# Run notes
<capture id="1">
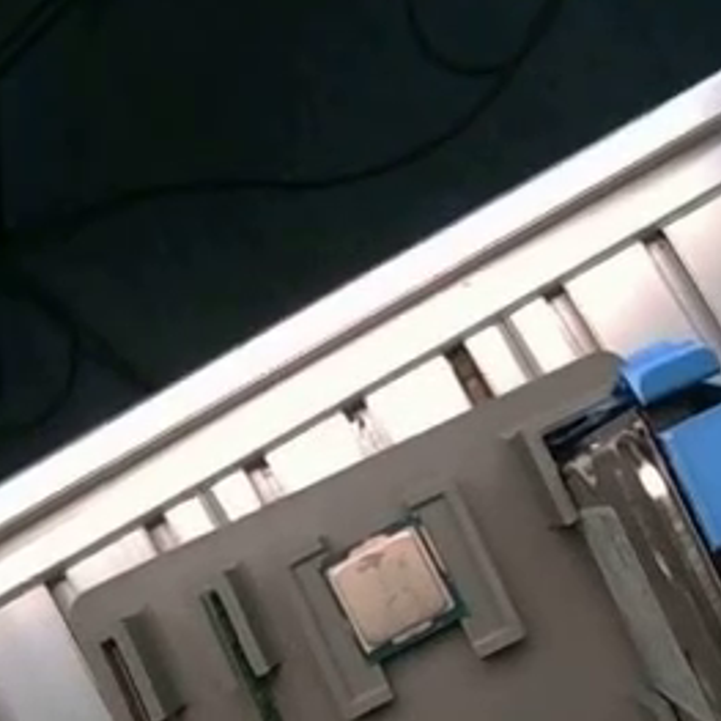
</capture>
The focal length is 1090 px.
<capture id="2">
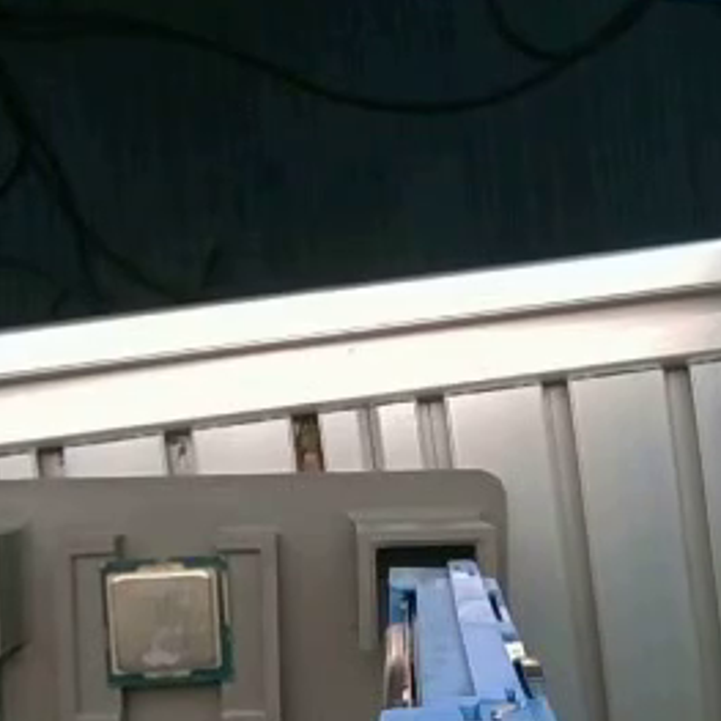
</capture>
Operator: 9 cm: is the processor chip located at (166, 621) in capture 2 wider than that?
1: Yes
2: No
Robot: 2
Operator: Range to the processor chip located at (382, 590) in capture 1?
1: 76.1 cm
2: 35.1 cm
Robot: 2
